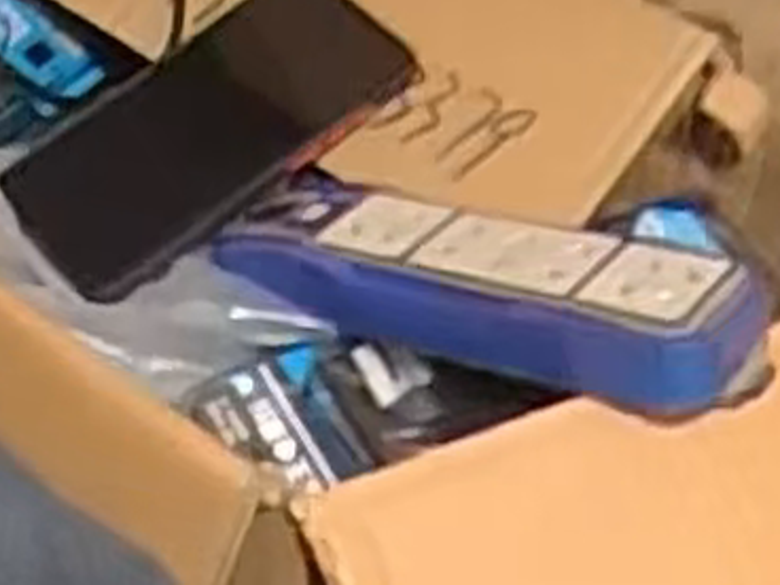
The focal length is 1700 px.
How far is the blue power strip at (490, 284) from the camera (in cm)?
58.4
